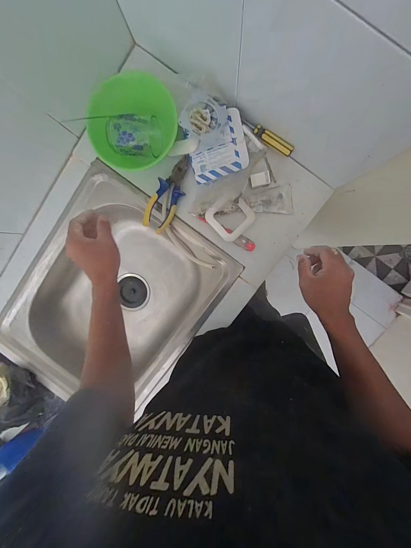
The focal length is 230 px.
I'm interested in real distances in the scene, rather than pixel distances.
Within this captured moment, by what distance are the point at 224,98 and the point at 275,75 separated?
0.314 feet

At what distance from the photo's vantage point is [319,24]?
1.127ft

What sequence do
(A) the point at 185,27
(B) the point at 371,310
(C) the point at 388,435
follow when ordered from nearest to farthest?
(C) the point at 388,435
(A) the point at 185,27
(B) the point at 371,310

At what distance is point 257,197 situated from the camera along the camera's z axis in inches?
18.44

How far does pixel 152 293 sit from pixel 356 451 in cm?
53.0

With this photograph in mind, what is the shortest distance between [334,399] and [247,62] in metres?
0.591

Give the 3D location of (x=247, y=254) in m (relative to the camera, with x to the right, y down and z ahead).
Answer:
(0.089, -0.042, 0.489)

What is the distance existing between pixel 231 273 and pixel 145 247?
0.268m

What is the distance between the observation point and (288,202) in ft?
1.545

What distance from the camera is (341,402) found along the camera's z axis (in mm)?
355

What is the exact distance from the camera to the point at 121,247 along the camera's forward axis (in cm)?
62.5

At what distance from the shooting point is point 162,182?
1.517ft

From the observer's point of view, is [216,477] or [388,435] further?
[388,435]

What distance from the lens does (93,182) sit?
19.87 inches

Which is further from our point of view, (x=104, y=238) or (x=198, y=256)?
(x=198, y=256)

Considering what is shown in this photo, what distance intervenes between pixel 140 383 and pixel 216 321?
0.751ft

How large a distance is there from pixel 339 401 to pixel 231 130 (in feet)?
1.624

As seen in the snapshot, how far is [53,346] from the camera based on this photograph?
1.979 feet

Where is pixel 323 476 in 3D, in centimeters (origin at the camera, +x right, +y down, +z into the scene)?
(16.5, 28.4, 32.1)

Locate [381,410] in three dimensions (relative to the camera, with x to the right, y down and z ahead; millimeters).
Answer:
(252, 194, 327)

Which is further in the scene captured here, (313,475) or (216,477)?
(313,475)

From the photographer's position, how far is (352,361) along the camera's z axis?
36.4cm

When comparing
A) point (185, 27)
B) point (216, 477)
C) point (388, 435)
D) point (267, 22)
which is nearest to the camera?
point (216, 477)
